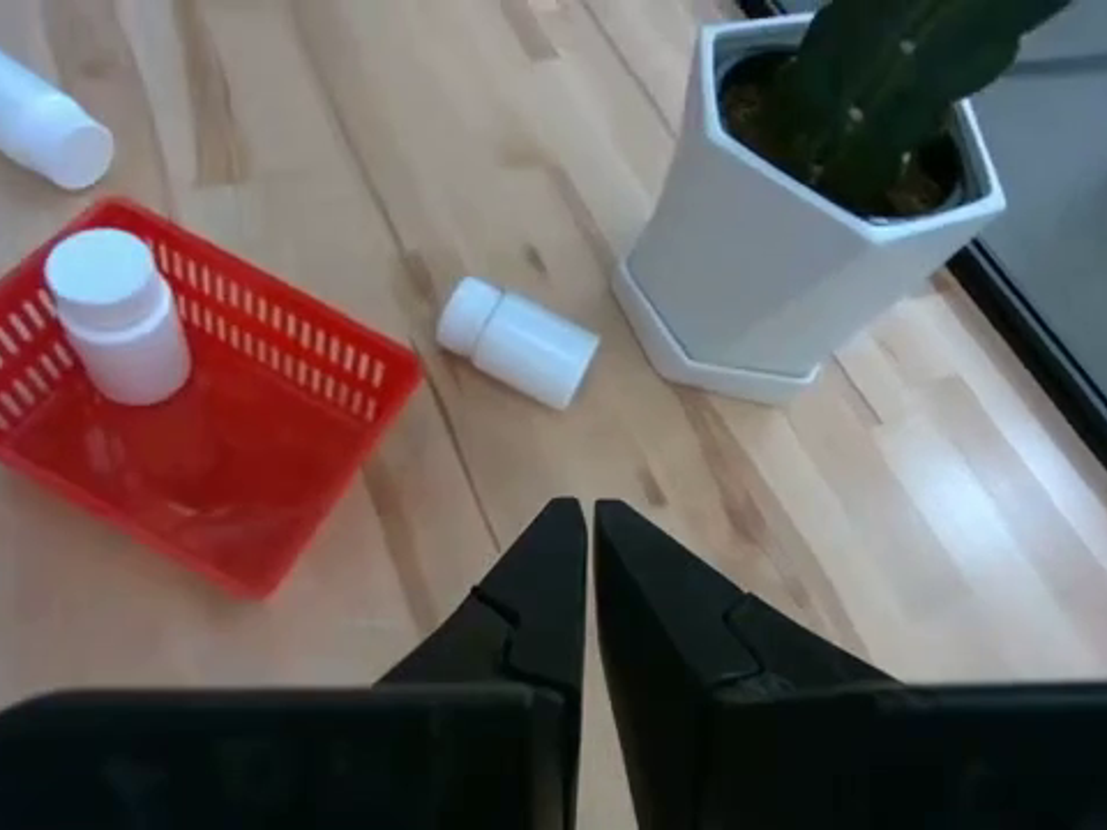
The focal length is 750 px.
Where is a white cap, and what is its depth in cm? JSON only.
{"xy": [104, 280], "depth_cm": 26.8}
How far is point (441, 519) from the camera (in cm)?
32.8
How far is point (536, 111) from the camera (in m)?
0.479
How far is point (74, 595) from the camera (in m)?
0.281
